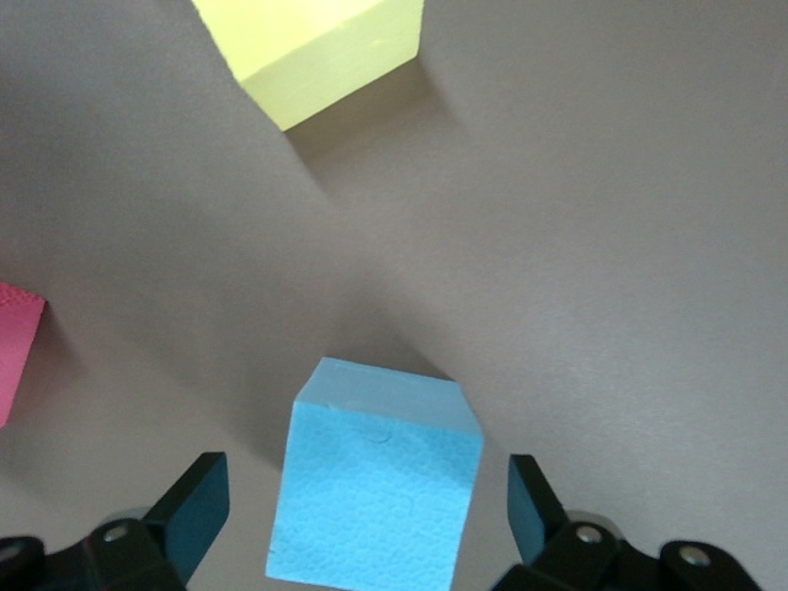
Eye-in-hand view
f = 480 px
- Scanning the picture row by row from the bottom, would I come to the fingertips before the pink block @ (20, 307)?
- Yes.
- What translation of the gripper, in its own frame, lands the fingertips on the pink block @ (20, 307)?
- Left 5.5 inches / up 2.3 inches / forward 1.1 inches.
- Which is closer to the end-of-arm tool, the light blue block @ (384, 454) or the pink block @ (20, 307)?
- The light blue block.
